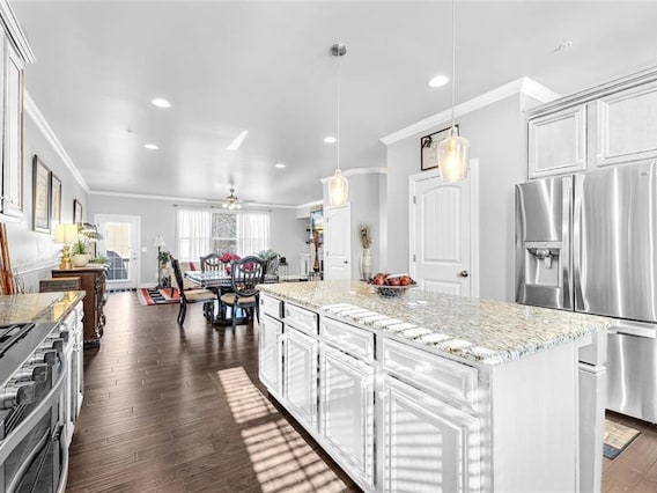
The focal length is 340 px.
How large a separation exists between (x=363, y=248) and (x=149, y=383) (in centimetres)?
404

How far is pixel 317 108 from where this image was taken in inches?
138

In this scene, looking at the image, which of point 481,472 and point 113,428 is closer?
point 481,472

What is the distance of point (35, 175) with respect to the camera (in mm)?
3590

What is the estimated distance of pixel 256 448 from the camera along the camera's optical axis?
2016mm

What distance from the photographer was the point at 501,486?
1109 mm

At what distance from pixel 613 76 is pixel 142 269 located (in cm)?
1006

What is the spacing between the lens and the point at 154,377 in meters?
3.07

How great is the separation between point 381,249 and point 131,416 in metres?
4.68

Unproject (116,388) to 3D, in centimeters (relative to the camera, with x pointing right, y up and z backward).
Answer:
(-177, -118, -283)

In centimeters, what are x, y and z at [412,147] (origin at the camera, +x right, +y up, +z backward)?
(100, 118, -412)

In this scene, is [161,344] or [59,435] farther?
[161,344]

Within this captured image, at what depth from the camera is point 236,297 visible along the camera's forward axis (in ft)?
15.2

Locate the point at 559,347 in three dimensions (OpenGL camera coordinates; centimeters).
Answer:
(86, -38, -129)

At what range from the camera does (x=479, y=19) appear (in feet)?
7.01

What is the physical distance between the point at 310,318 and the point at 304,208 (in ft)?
31.6

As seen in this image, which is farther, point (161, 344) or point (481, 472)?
point (161, 344)

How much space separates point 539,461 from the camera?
1.22m

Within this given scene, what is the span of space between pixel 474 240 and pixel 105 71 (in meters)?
3.52

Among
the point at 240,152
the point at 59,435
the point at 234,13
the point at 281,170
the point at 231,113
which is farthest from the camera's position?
the point at 281,170

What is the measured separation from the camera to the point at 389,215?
453cm

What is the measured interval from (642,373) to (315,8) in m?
3.15

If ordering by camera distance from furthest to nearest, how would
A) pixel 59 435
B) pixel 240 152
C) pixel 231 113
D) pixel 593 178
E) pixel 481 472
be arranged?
pixel 240 152, pixel 231 113, pixel 593 178, pixel 59 435, pixel 481 472
